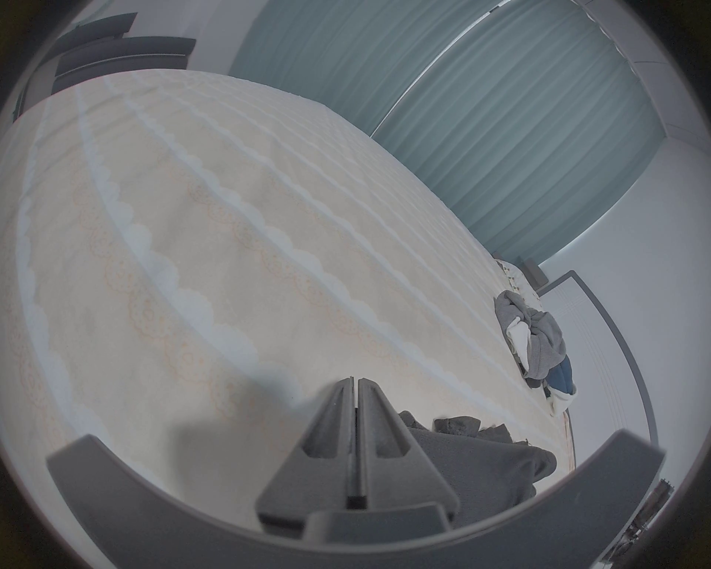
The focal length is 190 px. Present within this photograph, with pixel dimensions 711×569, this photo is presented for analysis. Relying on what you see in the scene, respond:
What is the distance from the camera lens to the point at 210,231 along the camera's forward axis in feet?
0.343

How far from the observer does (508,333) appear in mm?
344

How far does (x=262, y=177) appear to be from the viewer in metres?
0.164

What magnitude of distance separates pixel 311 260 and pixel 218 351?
0.295ft

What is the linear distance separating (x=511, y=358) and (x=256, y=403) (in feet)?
1.477

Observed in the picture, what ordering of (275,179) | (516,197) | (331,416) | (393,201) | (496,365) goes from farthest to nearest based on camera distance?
(516,197) → (393,201) → (496,365) → (275,179) → (331,416)

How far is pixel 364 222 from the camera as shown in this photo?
22.9 centimetres

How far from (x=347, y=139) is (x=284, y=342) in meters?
0.617

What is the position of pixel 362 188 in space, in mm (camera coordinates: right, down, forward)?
(13, -159, 297)

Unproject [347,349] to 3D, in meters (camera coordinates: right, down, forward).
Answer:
(-0.005, 0.041, 0.120)

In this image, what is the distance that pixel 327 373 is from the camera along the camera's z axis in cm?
10.3

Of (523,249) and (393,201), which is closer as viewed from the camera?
(393,201)

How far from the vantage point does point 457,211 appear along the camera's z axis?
1317 mm

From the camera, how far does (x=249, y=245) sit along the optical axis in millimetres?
118

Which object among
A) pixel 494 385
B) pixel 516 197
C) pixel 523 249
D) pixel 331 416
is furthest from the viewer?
pixel 523 249

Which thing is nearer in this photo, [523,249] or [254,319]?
[254,319]

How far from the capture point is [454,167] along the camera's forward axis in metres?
1.140

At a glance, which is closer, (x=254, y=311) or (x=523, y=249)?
(x=254, y=311)

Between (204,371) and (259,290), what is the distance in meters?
0.053

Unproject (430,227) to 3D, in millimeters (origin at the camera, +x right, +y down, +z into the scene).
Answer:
(176, -134, 421)

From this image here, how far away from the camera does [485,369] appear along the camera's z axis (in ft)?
0.716

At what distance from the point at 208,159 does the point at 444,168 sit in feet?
4.845

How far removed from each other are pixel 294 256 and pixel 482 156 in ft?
5.092
